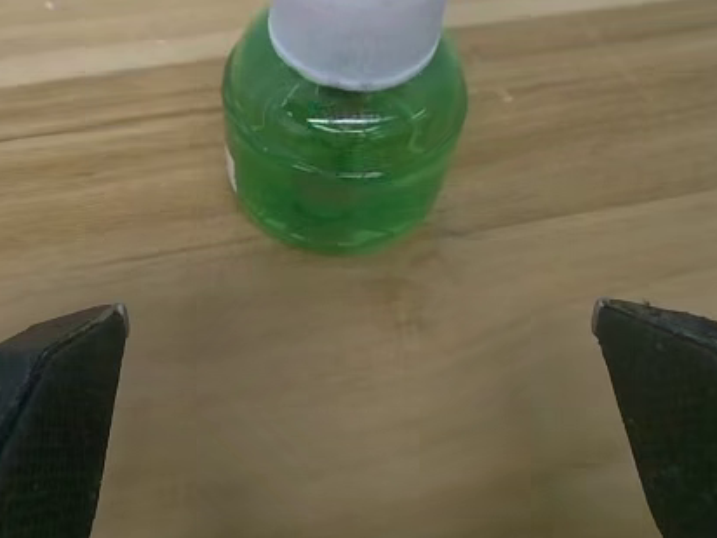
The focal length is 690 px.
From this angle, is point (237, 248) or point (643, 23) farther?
point (643, 23)

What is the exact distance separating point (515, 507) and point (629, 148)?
0.316 feet

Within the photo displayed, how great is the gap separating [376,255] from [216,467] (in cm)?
5.5

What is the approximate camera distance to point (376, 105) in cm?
11.3

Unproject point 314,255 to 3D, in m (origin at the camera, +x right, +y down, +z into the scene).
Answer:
(-0.010, -0.003, 0.143)

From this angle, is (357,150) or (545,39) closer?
(357,150)

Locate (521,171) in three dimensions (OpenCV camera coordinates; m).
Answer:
(0.038, -0.023, 0.164)

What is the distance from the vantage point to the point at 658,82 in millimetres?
184

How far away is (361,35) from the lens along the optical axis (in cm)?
10.0

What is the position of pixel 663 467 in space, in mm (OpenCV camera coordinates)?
(37, 24, 86)

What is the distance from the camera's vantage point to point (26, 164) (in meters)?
0.15

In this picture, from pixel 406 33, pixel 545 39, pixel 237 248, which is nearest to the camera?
pixel 406 33

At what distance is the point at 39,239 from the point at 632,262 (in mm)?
126

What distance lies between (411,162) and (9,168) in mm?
91

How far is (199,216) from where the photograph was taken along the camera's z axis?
0.14 m

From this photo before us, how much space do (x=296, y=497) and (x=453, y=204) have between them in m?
0.07

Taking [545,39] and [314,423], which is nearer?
[314,423]

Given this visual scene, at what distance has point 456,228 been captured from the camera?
15.3cm

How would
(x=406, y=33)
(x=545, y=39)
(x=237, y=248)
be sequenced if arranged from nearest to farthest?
(x=406, y=33), (x=237, y=248), (x=545, y=39)

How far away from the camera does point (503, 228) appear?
154 mm

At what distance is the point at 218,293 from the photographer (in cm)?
13.6

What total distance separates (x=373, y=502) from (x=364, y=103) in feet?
0.22

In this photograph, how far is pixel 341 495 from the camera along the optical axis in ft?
0.39
